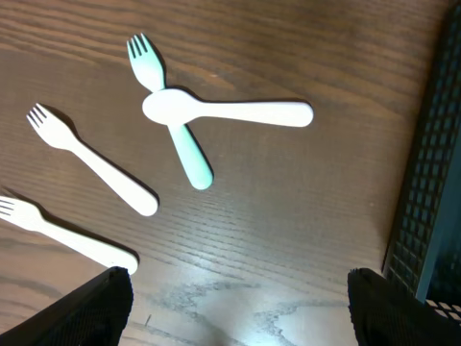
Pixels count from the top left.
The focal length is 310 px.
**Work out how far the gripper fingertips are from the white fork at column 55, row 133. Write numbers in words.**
eleven inches

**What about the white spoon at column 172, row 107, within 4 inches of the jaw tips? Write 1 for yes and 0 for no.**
0

